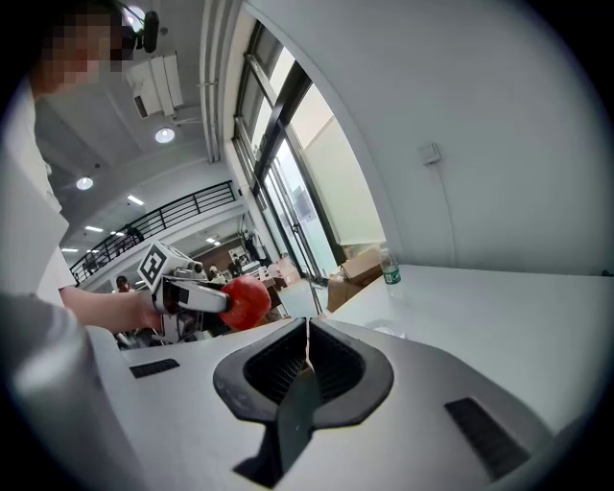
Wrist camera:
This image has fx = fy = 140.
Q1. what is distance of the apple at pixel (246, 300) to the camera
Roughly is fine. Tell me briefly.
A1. The apple at pixel (246, 300) sits 18 cm from the camera.

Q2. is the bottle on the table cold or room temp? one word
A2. Unknown

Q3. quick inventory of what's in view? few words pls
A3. Red apple, two grippers, knife-like blade, bottle, white table, cardboard boxes, person, windows, railing

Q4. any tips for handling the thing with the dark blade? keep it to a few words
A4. Grip firmly, keep edge away from people

